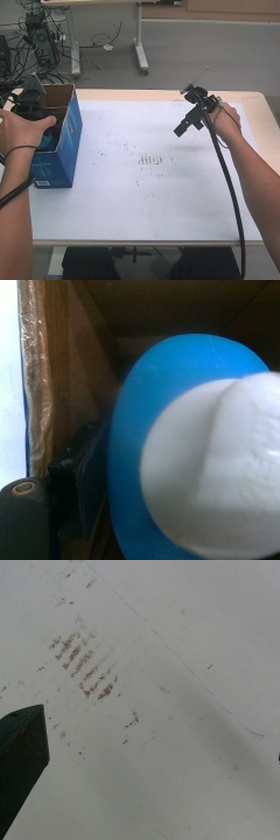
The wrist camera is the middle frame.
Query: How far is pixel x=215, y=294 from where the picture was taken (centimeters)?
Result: 13.4 cm
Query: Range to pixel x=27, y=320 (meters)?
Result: 0.073 m
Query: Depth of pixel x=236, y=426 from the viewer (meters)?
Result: 0.057 m
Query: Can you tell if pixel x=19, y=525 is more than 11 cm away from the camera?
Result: no
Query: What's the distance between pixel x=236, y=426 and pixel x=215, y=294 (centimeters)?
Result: 10.6 cm
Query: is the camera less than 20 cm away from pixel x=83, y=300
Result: yes
